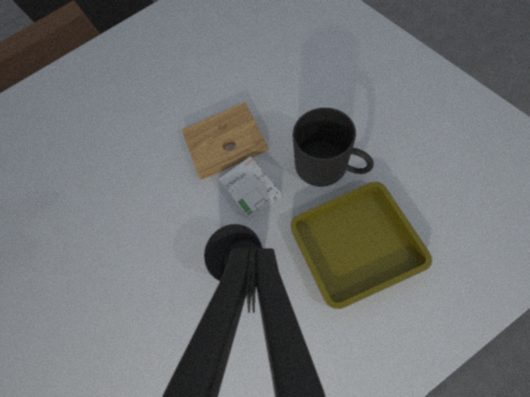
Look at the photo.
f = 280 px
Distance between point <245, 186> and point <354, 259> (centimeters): 20.4
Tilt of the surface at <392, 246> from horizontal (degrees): 0
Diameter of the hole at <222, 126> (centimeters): 1.6
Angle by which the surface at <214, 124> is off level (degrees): 1
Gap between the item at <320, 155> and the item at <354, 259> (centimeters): 1.5
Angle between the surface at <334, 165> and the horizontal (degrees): 90
